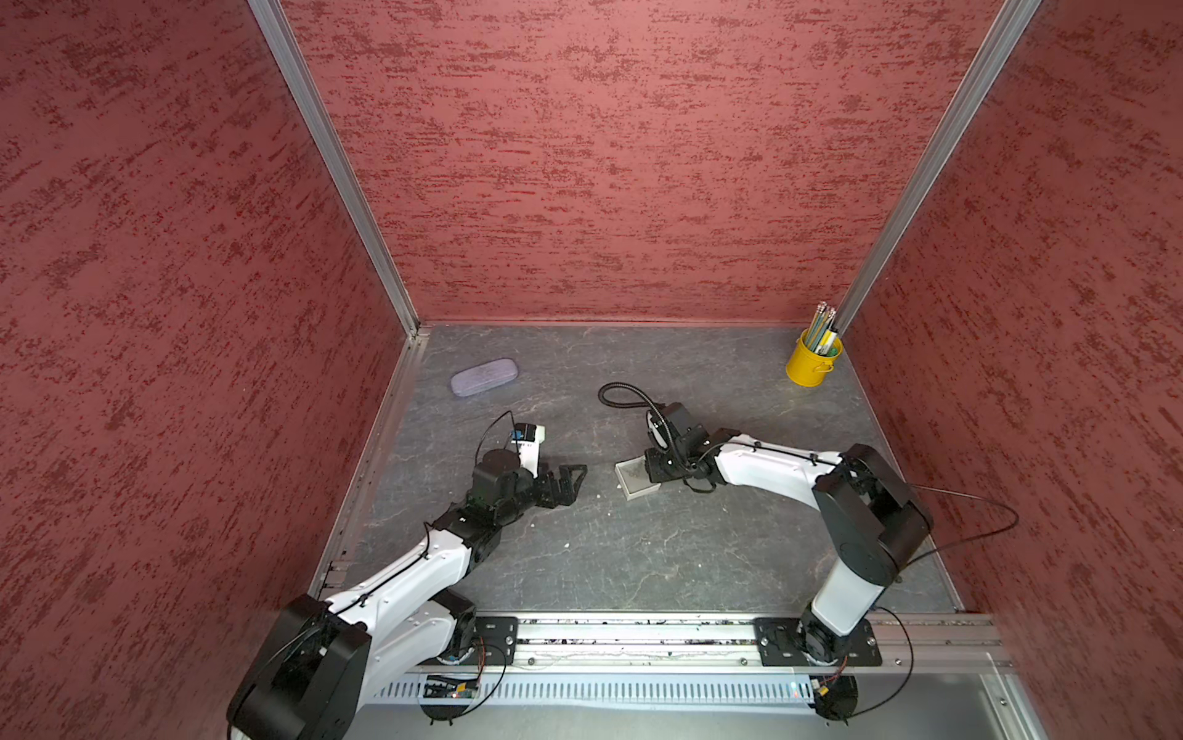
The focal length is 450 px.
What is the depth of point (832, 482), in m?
0.491
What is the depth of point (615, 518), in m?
0.897
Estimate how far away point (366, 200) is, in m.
0.984
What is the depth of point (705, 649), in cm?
75.4
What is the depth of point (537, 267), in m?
1.120
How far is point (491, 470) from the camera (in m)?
0.654
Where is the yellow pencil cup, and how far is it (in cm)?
(803, 367), 105.5 cm
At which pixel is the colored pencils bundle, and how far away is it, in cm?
(821, 339), 105.0 cm
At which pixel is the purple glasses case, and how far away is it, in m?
(480, 377), 1.078 m
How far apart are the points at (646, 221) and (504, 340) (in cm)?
48.5
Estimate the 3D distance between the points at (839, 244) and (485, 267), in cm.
86.6
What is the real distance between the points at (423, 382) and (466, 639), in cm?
63.0
